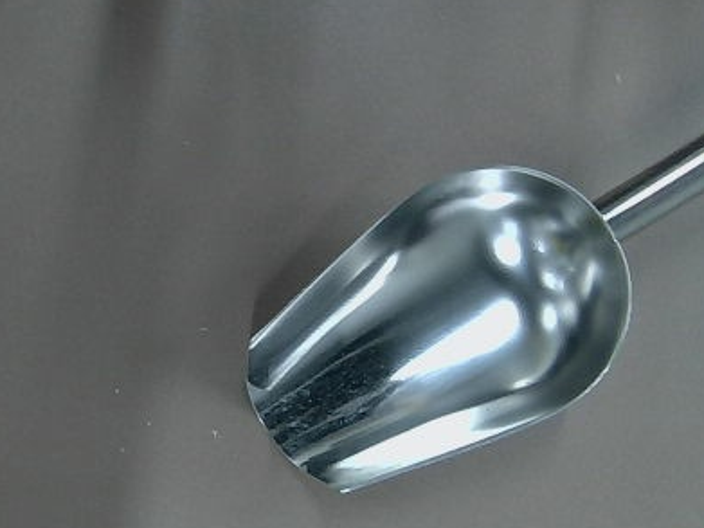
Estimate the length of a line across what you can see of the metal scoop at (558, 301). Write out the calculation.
Real span ≈ 8.8 cm
Endpoints: (505, 168), (592, 385)
Span in pixels = sqrt((592 - 505)^2 + (385 - 168)^2) = 234 px
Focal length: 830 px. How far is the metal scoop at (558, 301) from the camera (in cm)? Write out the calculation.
Distance = focal length * real span / span in pixels = 830 * 8.8 / 234 = 31.2 cm
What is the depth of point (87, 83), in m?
0.346
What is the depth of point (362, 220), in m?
0.347
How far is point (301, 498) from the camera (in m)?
0.343
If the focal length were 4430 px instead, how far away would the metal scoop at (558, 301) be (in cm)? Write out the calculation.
Distance = focal length * real span / span in pixels = 4430 * 8.8 / 234 = 166.6 cm
